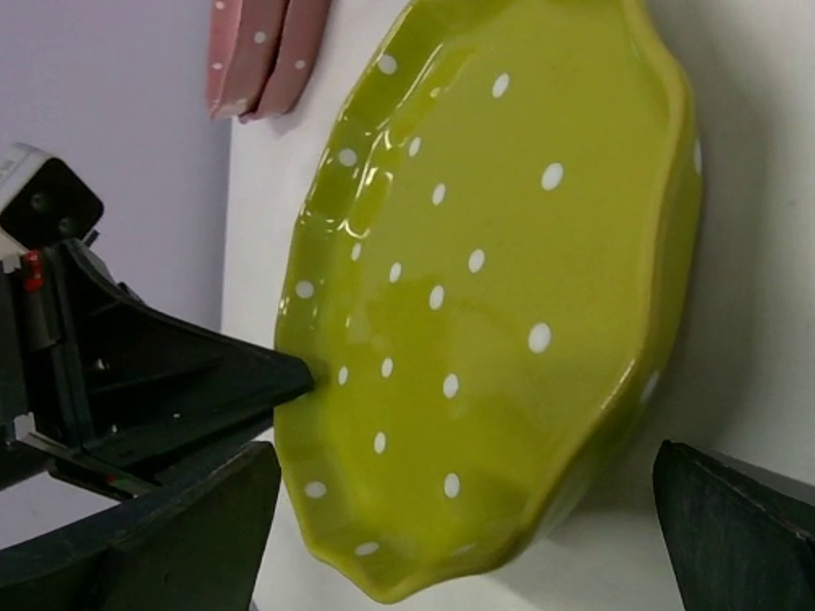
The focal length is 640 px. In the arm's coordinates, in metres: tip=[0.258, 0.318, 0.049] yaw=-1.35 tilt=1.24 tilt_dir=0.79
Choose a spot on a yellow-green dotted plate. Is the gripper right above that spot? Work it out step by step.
Yellow-green dotted plate: pixel (492, 252)
Going straight down, the gripper lands at: (553, 452)
Error right in the image: about -0.031 m
Error up in the image: about 0.059 m
Image right, in the arm's axes = (cos(yaw), sin(yaw)) = (cos(-1.35), sin(-1.35)) = (0.219, -0.976)
Image up, in the arm's axes = (-sin(yaw), cos(yaw)) = (0.976, 0.219)
Move = error right * image right + error up * image up = -0.031 * (0.219, -0.976) + 0.059 * (0.976, 0.219) = (0.051, 0.043) m
Goal = tip + move = (0.258, 0.318) + (0.051, 0.043) = (0.309, 0.361) m
Distance to move = sqrt(0.051^2 + 0.043^2) = 0.067 m
Lined up (within 0.02 m)? 0.067 >= 0.02, so no
